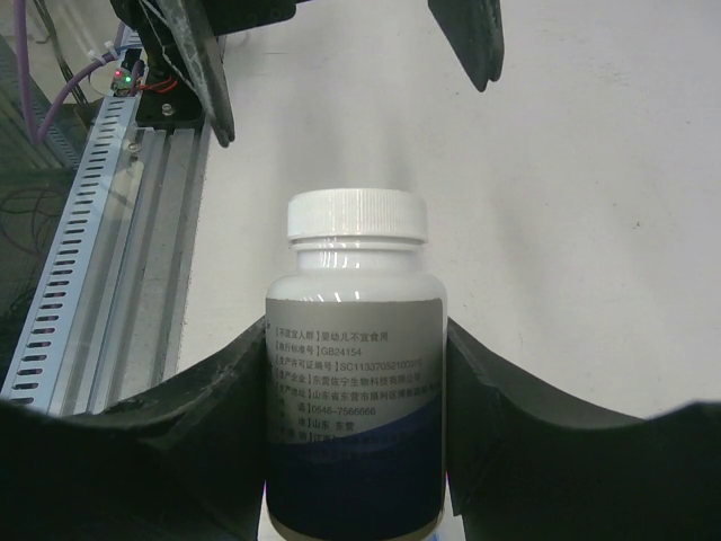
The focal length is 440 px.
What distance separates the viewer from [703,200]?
0.426 metres

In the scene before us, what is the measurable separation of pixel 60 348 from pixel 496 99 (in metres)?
0.489

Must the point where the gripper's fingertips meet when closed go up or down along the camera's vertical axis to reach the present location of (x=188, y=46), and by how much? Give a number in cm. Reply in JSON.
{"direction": "up", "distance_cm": 9.0}

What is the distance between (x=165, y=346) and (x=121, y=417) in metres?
0.299

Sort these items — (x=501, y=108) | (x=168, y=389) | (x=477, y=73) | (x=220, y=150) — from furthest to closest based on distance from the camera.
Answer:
(x=501, y=108) > (x=220, y=150) > (x=477, y=73) > (x=168, y=389)

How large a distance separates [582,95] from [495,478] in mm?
538

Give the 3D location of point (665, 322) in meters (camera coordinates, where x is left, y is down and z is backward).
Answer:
(-0.249, 0.040, -0.357)

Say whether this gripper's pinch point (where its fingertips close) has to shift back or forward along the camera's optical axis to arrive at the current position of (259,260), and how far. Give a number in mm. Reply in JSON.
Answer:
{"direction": "forward", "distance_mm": 229}

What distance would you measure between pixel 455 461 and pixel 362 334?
4.7 cm

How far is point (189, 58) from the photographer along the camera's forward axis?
0.139 meters

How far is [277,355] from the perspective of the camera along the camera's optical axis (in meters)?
0.107

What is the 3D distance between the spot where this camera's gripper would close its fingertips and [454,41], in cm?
11.5

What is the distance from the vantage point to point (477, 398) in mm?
94

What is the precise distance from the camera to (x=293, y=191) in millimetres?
419

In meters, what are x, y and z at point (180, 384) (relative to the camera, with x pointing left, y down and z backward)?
(0.037, 0.022, -0.088)

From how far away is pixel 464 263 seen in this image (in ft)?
1.256

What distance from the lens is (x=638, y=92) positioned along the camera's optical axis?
50.7 cm

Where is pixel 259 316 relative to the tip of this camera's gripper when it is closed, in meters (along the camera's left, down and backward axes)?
(0.081, 0.016, -0.203)

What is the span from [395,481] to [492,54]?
13.6 cm

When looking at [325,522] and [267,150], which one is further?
[267,150]

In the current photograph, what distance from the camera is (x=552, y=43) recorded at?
55.5cm

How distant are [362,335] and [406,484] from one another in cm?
3.7

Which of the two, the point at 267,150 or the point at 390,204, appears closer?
the point at 390,204

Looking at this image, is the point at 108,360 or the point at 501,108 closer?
the point at 108,360

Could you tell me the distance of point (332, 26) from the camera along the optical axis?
1.846ft

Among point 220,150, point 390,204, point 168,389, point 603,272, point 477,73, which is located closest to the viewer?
point 168,389

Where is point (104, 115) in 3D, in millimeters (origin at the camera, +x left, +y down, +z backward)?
(282, -173, -474)
